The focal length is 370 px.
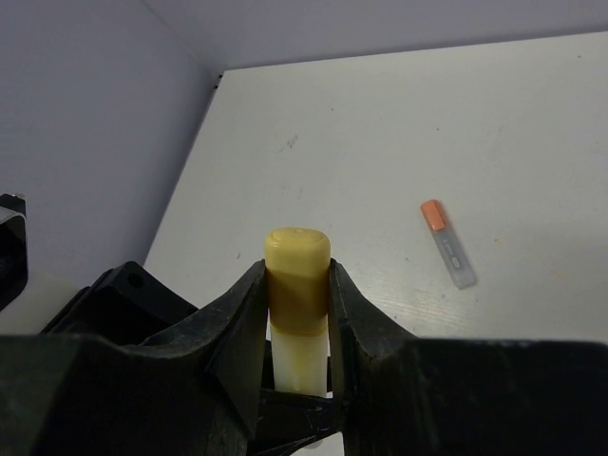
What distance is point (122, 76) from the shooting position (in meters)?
0.682

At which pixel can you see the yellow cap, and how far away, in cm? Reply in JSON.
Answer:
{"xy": [296, 267], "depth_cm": 13.1}

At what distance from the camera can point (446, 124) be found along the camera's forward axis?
0.525m

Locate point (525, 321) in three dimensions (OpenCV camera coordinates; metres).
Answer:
(0.232, 0.103, 0.401)

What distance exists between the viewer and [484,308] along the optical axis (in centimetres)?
42.3

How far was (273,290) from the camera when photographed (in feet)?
0.451

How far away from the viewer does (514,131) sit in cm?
47.7

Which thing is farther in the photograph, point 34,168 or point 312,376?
point 34,168

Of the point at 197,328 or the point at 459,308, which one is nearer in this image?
the point at 197,328

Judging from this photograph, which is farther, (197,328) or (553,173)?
(553,173)

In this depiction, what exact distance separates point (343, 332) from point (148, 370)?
4.6 centimetres

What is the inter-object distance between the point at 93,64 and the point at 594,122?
0.756 metres

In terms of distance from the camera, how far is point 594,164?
42.2 cm

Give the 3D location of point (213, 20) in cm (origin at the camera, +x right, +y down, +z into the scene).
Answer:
(-18.0, -37.6, 67.8)

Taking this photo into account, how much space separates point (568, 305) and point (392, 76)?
0.409 metres

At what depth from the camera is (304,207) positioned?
1.934 ft

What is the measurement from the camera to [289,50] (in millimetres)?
692

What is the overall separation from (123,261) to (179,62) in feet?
1.401
